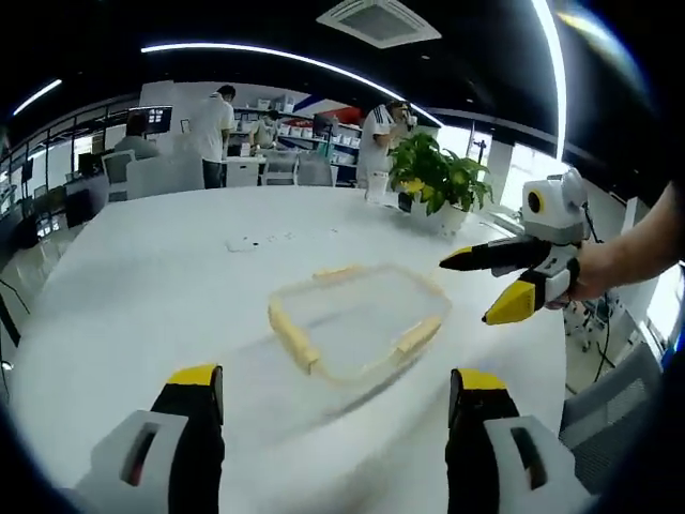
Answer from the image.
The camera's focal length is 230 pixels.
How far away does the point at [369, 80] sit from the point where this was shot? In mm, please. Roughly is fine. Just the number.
3652
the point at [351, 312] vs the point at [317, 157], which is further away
point at [317, 157]
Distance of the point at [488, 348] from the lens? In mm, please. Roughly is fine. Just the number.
266
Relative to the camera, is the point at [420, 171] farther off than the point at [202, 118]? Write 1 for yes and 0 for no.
0
